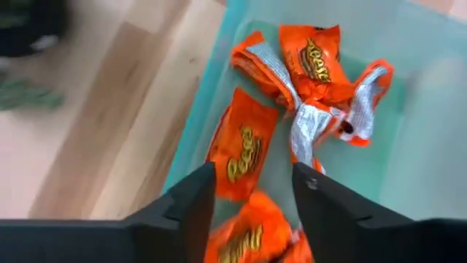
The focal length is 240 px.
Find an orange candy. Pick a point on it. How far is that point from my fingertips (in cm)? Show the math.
Where the fingertips would meet: pixel (256, 175), depth ≈ 11.0 cm
Orange candy: pixel (241, 146), depth ≈ 16.8 cm
Ahead = object depth − fingertip depth = 16.8 − 11.0 = 5.8 cm
Right of the fingertips ≈ -0.6 cm
Down from the fingertips ≈ -1.0 cm
Straight-line distance = √(ahead² + right² + down²) = √(5.8² + (-0.6)² + (-1.0)²) = 5.9 cm
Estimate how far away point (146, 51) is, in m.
0.192
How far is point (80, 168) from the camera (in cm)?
18.3
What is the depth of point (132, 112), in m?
0.189
